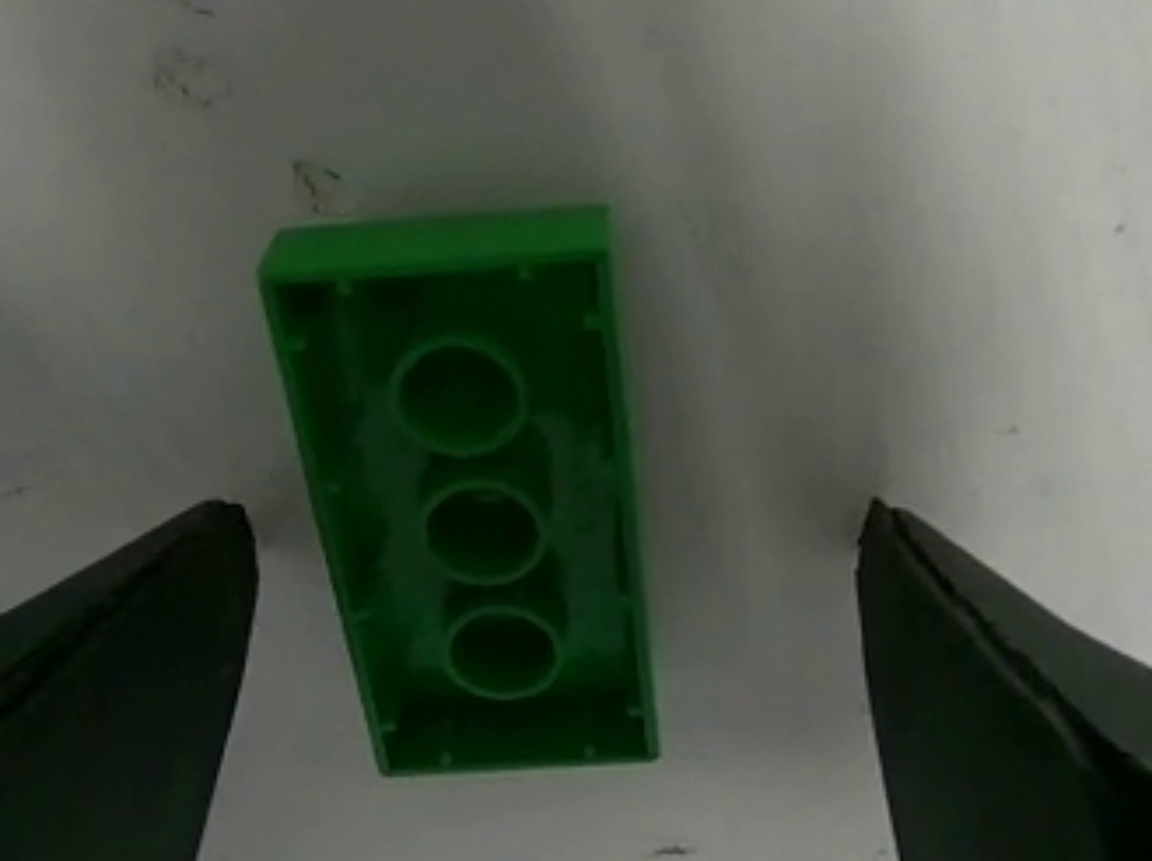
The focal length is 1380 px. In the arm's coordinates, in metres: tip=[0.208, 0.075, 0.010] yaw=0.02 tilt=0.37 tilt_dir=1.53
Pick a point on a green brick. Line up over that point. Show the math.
Green brick: pixel (460, 491)
Spot straight below the gripper: (552, 533)
Error right in the picture ≈ -0.010 m
Error up in the picture ≈ 0.009 m
Picture right, in the arm's axes = (cos(yaw), sin(yaw)) = (cos(0.02), sin(0.02)) = (1.000, 0.020)
Picture up, in the arm's axes = (-sin(yaw), cos(yaw)) = (-0.020, 1.000)
Move = error right × picture right + error up × picture up = -0.010 × (1.000, 0.020) + 0.009 × (-0.020, 1.000) = (-0.010, 0.009) m
Target = tip + move = (0.208, 0.075) + (-0.010, 0.009) = (0.198, 0.084) m
Distance to move = √((-0.010)² + 0.009²) = 0.013 m
Lined up before moving (within 0.02 m)? 0.013 < 0.02, so yes
